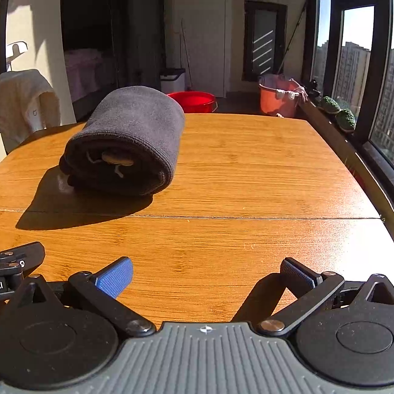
Operator: Given the spot at (344, 81) and the wooden table at (250, 182), return the one farther from the camera.
A. the spot at (344, 81)
B. the wooden table at (250, 182)
Robot: A.
Operator: dist the wooden table at (250, 182) to the spot at (276, 256)?
A. 10 inches
B. 2 inches
C. 4 inches
D. 6 inches
Robot: C.
Operator: Determine whether the spot at (151, 301) or the spot at (235, 100) is closer to the camera.
A. the spot at (151, 301)
B. the spot at (235, 100)
Robot: A.
Operator: Tell me the distance between the camera and the spot at (365, 189).
A. 11 inches
B. 6 inches
C. 36 inches
D. 20 inches
Robot: C.
Operator: Can you tell if the spot at (105, 78) is more than 150 inches away from the camera?
A. No
B. Yes
Robot: A.
Operator: What's the camera's distance to the spot at (89, 151)?
A. 4 inches
B. 8 inches
C. 11 inches
D. 5 inches
Robot: B.
Operator: What's the camera depth reading for the spot at (276, 256)?
A. 3 inches
B. 6 inches
Robot: B.
